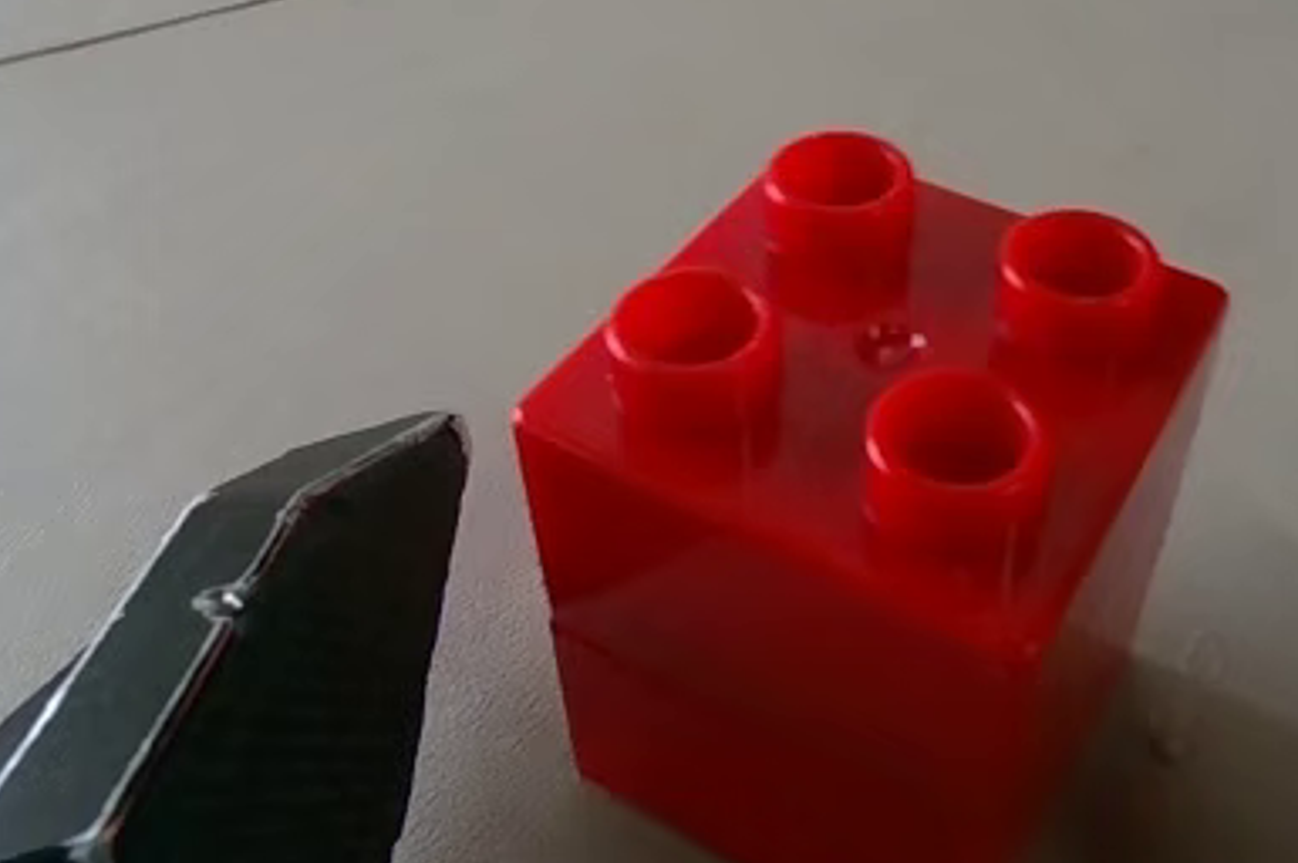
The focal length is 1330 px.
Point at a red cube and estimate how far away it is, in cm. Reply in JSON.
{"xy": [851, 466], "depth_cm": 7.8}
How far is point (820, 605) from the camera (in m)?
0.075
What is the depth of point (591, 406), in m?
0.081
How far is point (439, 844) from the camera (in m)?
0.095
